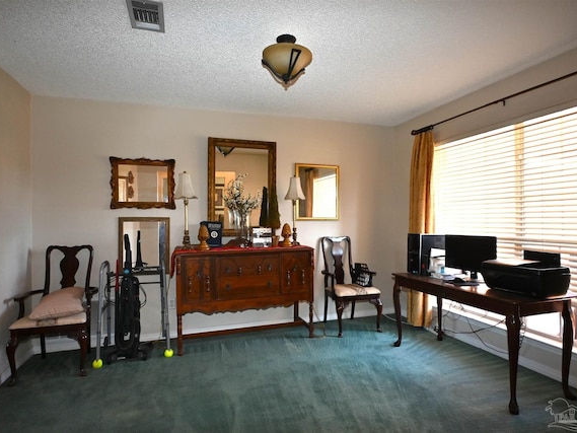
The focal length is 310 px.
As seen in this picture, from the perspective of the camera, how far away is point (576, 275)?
250 centimetres

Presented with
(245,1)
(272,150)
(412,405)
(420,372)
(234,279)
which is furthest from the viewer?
(272,150)

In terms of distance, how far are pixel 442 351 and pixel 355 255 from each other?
1484 mm

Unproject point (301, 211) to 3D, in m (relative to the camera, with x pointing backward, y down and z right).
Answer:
(-3.92, -0.06, 0.16)

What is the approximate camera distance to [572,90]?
8.04ft

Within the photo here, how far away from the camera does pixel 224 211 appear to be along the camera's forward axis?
11.8 feet

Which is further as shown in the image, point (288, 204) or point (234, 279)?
point (288, 204)

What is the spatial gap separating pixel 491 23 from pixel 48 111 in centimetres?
390

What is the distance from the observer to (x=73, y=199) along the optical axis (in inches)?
123

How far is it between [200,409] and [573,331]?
9.03 feet

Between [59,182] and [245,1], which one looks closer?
[245,1]

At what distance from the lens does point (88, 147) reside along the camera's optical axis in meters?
3.18

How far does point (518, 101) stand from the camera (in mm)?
2818

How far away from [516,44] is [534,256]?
1593 mm

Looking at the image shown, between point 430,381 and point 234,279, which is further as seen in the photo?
point 234,279

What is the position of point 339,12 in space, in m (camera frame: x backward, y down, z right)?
(-1.92, -1.25, 0.31)

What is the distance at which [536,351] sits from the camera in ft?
8.84

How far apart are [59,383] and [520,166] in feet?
14.2

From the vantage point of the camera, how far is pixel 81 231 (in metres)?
3.16

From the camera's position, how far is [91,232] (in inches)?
125

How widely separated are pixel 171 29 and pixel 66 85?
1.54 meters

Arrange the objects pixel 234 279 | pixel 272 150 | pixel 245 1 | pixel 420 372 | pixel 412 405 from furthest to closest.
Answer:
pixel 272 150 → pixel 234 279 → pixel 420 372 → pixel 412 405 → pixel 245 1

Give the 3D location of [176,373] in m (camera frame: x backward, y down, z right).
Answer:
(-2.61, 1.34, -0.95)
